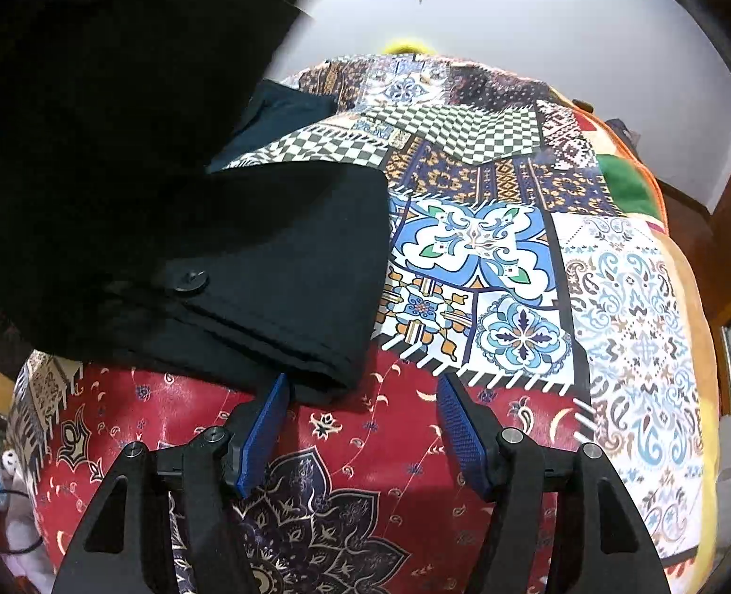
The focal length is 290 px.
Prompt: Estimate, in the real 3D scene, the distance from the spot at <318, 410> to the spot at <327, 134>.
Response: 0.338 metres

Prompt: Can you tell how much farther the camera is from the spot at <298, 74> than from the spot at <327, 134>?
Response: 0.285 metres

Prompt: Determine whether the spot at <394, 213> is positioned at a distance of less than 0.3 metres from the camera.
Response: Yes

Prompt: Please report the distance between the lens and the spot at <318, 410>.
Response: 0.114 metres

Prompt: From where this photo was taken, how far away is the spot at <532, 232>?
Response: 0.209 metres

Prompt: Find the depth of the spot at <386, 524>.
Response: 0.092 metres

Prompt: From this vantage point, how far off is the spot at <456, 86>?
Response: 0.486 metres

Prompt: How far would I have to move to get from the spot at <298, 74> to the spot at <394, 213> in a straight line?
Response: 0.691 metres

